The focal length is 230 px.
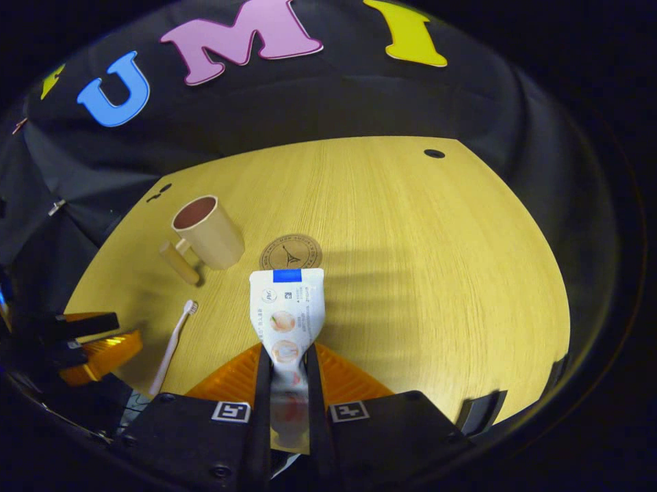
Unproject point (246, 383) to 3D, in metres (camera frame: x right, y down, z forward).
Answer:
(-0.036, 0.076, 0.081)

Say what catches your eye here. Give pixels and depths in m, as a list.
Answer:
- beige handled cup [209, 232]: 0.256 m
- yellow wood-grain desktop [429, 272]: 0.260 m

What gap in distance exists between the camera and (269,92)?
42.5 centimetres

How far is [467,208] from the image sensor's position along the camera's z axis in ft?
1.086

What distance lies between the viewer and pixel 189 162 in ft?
2.000

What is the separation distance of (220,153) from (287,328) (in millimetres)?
705

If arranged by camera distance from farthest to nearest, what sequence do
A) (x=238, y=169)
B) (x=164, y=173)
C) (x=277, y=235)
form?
(x=164, y=173) > (x=238, y=169) > (x=277, y=235)

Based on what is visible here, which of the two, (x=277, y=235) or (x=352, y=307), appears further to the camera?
(x=277, y=235)

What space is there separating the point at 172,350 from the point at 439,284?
363mm

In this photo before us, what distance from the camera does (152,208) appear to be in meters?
0.510

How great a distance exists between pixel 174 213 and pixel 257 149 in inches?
13.44

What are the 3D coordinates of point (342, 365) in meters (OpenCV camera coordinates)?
(0.011, 0.075, 0.108)

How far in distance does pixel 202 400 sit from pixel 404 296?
233 millimetres

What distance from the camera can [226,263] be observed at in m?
0.303

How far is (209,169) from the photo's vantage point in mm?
593

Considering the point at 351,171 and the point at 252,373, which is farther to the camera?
the point at 351,171

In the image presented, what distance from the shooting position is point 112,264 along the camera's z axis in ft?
1.187

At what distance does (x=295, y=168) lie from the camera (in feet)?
1.613
